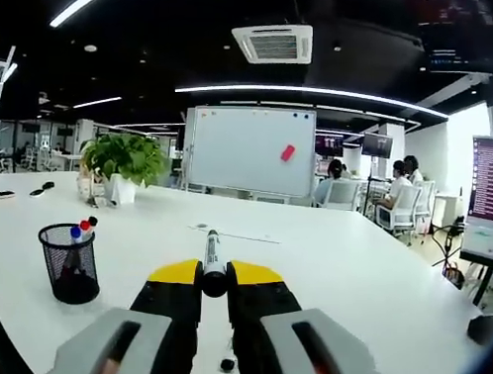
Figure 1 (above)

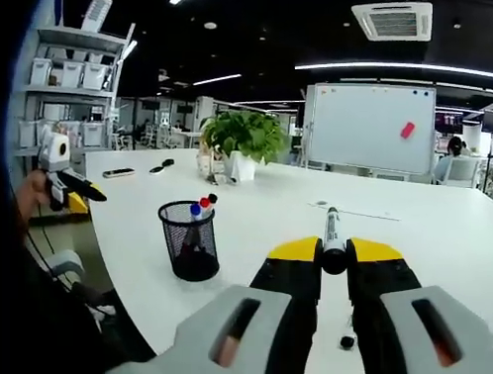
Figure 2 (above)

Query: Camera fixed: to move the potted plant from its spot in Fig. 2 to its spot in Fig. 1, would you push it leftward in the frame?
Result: yes
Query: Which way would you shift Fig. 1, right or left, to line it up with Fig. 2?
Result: right
